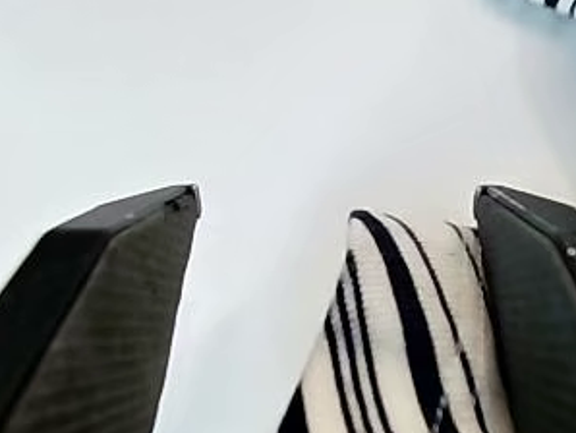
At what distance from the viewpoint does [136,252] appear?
0.257ft

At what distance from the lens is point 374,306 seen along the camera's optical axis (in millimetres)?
91

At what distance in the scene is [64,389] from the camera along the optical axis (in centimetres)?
6.3

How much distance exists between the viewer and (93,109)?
0.183m

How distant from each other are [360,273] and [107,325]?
0.041 metres

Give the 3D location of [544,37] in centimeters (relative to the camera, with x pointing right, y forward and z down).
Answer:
(6.3, 13.5, -4.4)

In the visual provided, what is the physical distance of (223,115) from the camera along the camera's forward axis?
164mm

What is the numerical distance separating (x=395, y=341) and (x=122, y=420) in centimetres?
3.8

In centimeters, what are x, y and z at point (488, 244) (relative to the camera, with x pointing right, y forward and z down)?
(3.0, 8.4, 0.4)

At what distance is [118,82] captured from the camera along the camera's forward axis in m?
0.188

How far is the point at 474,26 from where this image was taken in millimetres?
144

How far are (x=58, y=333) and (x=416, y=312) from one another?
5.0 cm

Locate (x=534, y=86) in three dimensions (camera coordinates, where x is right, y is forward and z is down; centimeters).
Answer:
(5.9, 13.2, -3.1)

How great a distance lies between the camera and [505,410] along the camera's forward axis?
77 millimetres

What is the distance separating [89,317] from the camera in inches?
2.65
